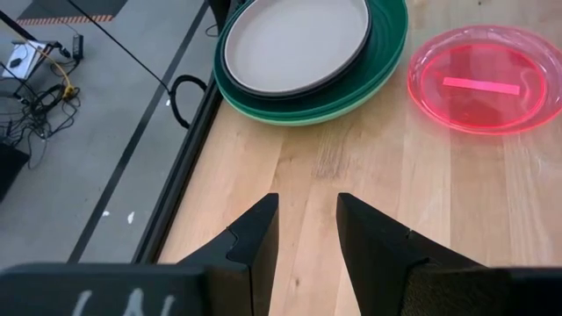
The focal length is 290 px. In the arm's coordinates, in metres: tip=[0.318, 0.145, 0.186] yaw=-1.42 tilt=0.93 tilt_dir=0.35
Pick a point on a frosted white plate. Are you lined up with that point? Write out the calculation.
Frosted white plate: at (295, 39)
Where the gripper would land if lowered vertically: (349, 286)
Offset right in the image ~ -0.029 m
Offset up in the image ~ 0.295 m
Image right, in the arm's axes = (cos(yaw), sin(yaw)) = (cos(-1.42), sin(-1.42)) = (0.150, -0.989)
Image up, in the arm's axes = (-sin(yaw), cos(yaw)) = (0.989, 0.150)
Move = offset right * image right + offset up * image up = -0.029 * (0.150, -0.989) + 0.295 * (0.989, 0.150) = (0.287, 0.073) m
Target = tip + move = (0.318, 0.145) + (0.287, 0.073) = (0.605, 0.218) m
Length of the move = sqrt(0.287**2 + 0.073**2) = 0.296 m
Lined up (within 0.02 m)? 0.296 >= 0.02, so no
